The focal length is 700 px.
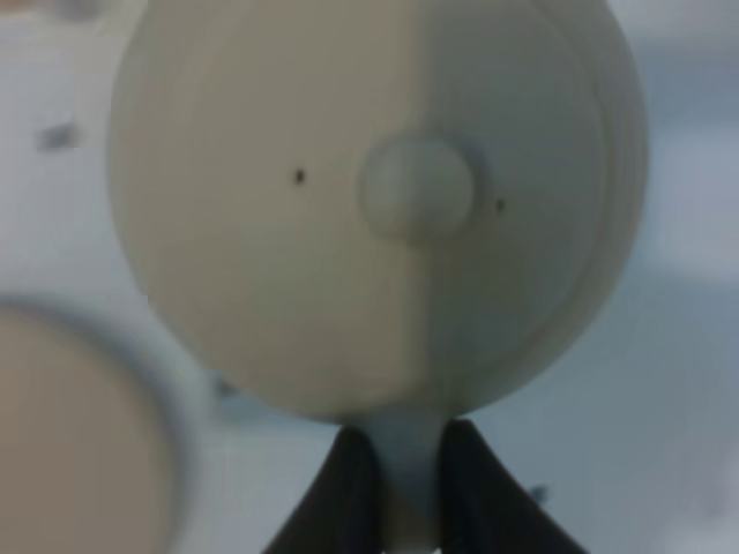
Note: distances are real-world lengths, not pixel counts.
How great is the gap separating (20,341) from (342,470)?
12.7cm

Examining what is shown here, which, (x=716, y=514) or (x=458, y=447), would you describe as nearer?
(x=458, y=447)

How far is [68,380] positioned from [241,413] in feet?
0.179

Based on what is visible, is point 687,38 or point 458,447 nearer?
point 458,447

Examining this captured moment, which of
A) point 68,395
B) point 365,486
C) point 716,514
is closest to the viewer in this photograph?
point 365,486

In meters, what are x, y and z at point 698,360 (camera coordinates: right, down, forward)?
(0.116, 0.029, 0.253)

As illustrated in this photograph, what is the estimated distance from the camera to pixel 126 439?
0.196m

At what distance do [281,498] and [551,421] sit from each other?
95 mm

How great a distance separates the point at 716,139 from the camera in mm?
240

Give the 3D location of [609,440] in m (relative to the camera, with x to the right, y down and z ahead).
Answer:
(0.083, 0.057, 0.249)

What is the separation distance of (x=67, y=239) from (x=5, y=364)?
0.040 meters

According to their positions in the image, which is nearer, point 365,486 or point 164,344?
point 365,486

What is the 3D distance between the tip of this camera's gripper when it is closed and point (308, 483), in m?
0.121

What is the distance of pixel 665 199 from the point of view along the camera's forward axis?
24.1 cm

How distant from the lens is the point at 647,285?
24.4 cm

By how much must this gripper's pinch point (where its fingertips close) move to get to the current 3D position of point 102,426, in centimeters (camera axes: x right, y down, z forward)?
(-7.6, 1.1, 7.4)

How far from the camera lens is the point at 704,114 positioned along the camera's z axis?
0.238m

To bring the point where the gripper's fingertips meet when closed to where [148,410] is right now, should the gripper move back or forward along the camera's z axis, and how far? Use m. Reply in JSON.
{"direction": "forward", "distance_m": 0.081}

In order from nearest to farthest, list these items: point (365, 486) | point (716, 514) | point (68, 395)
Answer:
point (365, 486) < point (68, 395) < point (716, 514)

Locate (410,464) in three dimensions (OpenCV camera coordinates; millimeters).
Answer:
(6, 28, 107)

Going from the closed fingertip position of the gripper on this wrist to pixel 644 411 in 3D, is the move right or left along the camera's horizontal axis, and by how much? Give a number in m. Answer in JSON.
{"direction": "right", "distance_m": 0.094}

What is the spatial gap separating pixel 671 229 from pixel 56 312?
19.8 centimetres

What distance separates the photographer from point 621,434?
0.821 ft

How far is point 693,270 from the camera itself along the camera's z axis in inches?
9.73

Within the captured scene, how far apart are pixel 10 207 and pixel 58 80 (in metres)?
0.038

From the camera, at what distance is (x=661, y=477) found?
0.838 feet

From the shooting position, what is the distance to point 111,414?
7.62 inches
